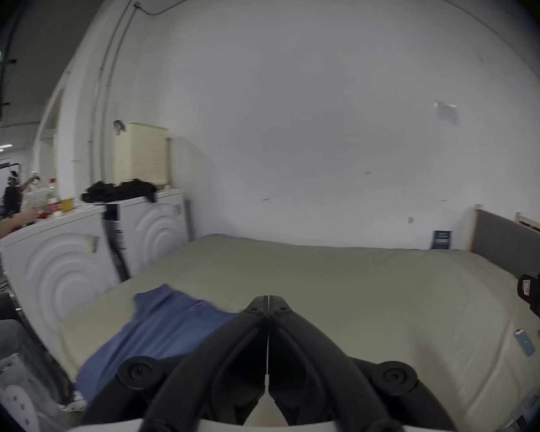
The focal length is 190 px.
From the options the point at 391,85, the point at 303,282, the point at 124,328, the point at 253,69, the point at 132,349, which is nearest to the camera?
the point at 132,349

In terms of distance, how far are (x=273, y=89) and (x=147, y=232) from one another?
1.179 meters

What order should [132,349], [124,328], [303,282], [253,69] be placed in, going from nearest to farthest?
[132,349] → [124,328] → [303,282] → [253,69]

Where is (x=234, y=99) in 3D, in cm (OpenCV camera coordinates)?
(-25.0, -81.5, 111.4)

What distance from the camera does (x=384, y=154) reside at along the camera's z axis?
37.78 inches

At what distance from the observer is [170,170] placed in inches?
53.77

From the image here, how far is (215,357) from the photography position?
0.054 meters

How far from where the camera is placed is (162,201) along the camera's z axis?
1.020 m

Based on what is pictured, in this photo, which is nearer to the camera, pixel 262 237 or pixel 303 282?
pixel 303 282

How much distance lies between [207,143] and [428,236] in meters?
1.703

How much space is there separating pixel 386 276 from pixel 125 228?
1.267 metres

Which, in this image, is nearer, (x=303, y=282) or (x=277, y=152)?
(x=303, y=282)

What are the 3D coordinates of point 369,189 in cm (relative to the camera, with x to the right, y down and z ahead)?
(61.4, -16.7, 102.8)

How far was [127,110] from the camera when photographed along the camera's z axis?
1.381 meters

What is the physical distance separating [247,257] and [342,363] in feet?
2.957

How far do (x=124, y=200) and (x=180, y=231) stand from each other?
19.91 inches

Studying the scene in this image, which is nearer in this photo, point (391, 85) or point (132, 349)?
point (132, 349)

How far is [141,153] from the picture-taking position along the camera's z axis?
3.356 ft

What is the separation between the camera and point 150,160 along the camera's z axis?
3.636ft

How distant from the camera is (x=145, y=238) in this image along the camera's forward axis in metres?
0.888

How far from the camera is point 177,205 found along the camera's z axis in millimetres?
1162

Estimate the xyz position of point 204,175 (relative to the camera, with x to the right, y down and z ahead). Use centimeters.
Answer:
(-48.5, -30.5, 129.6)

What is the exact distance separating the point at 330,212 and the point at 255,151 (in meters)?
0.626
